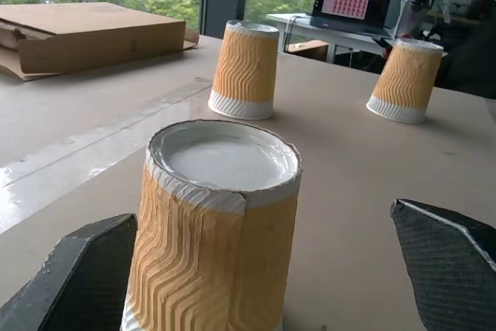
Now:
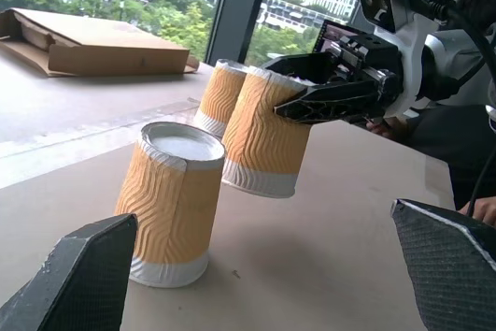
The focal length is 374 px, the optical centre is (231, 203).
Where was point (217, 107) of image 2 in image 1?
[235, 82]
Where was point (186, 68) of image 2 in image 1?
[185, 44]
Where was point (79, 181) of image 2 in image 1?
[75, 222]
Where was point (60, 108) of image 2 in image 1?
[40, 120]
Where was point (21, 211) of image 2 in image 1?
out of view
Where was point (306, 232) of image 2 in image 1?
hidden
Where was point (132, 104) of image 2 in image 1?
[130, 97]
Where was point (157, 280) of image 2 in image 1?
out of view
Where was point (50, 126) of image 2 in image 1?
[29, 146]
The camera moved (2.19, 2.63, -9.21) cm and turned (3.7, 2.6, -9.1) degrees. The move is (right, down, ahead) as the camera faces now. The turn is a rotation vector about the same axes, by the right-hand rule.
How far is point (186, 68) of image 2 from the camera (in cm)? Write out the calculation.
Same point in image 1: (185, 44)
Lens distortion: small
Without the rotation = (185, 44) rotated by (-3.7, -2.6, 9.1) degrees = (193, 65)
Shift in x = 193 - 186 = 7 px, too small to triangulate
Depth by eye ≈ 70.5 cm
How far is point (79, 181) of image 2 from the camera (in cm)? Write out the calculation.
Same point in image 1: (75, 222)
Lens distortion: small
Without the rotation = (75, 222) rotated by (-3.7, -2.6, 9.1) degrees = (51, 220)
Shift in y = 220 - 181 = 39 px
Pixels from centre = 220 - 203 = 17 px
Depth = (focal length · move down - pixels from centre · move ahead) / shift = (374 · 2.63 - 17 · (-9.21)) / 39 = (983.62 - (-156.57)) / 39 = 1140.19 / 39 = 29.2 cm
